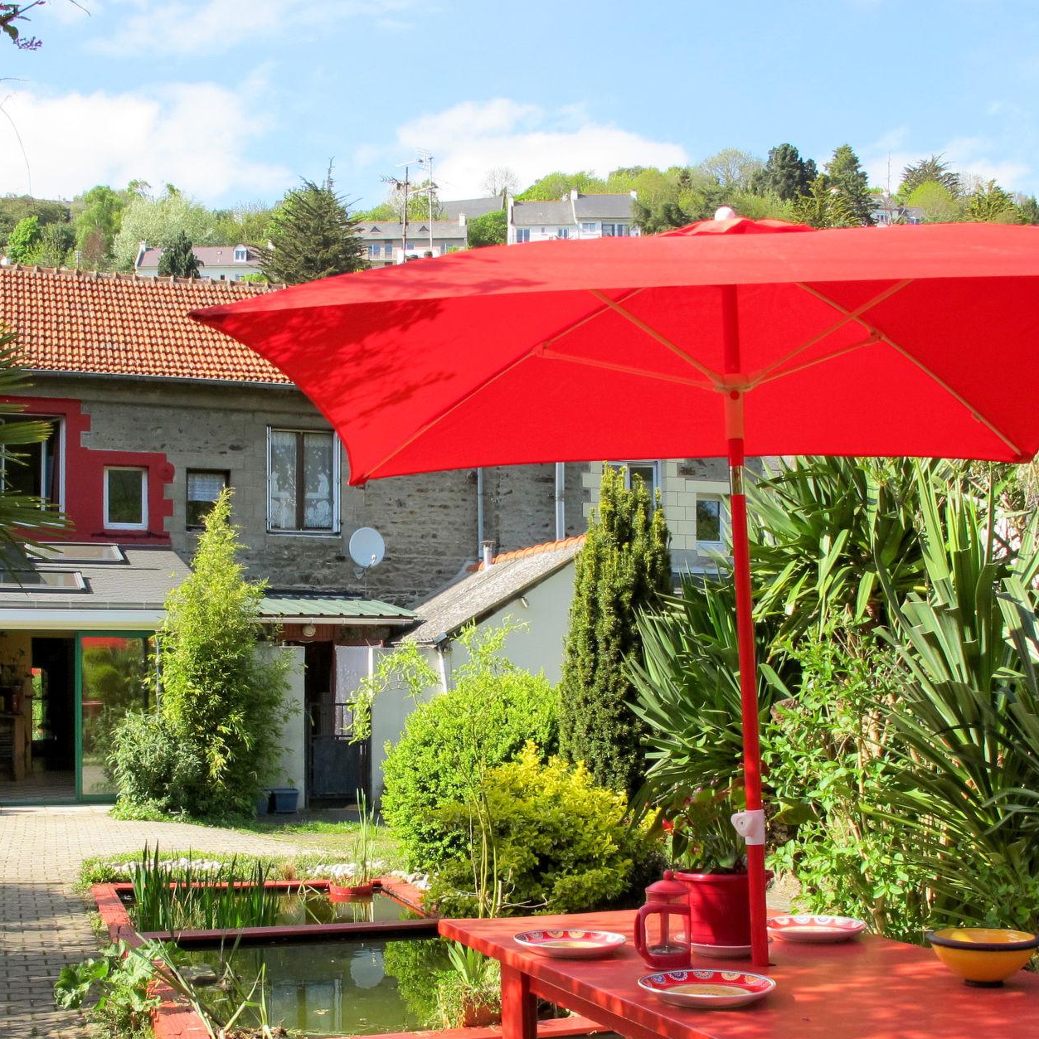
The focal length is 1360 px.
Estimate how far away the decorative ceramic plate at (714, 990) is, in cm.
327.7
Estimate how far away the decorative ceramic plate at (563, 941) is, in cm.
390.0
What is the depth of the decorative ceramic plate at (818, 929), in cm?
410.5
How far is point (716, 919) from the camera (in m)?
3.73
